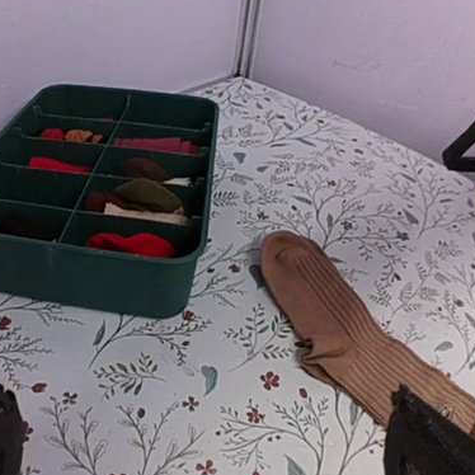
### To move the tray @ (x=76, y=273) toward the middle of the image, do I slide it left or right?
right

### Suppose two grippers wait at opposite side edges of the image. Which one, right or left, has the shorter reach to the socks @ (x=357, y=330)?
right

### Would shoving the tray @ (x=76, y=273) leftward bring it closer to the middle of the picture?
no

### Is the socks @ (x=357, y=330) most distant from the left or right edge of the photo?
left

